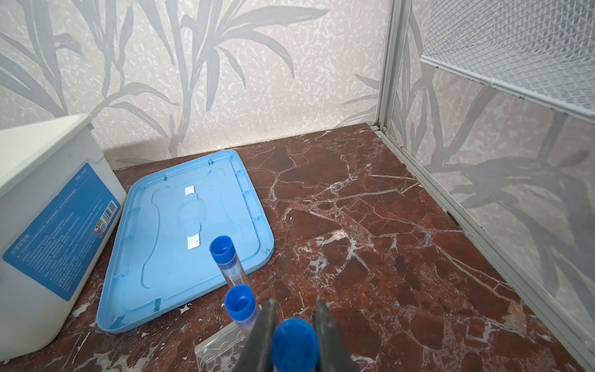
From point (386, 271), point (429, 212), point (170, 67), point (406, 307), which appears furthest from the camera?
point (170, 67)

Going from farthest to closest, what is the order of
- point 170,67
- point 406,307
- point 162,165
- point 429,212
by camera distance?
point 162,165 > point 170,67 > point 429,212 > point 406,307

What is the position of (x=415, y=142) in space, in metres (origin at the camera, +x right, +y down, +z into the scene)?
(0.284, -0.098, 0.530)

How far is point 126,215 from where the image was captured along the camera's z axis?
16.09 inches

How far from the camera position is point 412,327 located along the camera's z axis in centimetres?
24.4

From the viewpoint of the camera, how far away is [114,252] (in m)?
0.343

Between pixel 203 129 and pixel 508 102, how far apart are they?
62.3cm

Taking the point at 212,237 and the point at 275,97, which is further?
the point at 275,97

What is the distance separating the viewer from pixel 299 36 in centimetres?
50.1

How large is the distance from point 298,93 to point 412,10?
288mm

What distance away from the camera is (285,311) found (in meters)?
0.268

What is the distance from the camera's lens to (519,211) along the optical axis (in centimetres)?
32.0

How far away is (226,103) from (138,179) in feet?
0.923

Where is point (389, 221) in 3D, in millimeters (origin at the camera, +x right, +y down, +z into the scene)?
(149, 53, 353)

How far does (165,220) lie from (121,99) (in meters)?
0.342

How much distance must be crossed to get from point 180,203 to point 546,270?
58.8 cm

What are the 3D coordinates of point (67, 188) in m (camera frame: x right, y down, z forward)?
(-0.345, 0.003, 0.313)

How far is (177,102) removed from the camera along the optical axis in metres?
0.541

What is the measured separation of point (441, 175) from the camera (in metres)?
0.462

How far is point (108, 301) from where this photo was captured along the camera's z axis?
0.291 m

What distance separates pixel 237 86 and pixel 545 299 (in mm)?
634

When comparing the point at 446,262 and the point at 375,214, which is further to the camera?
the point at 375,214
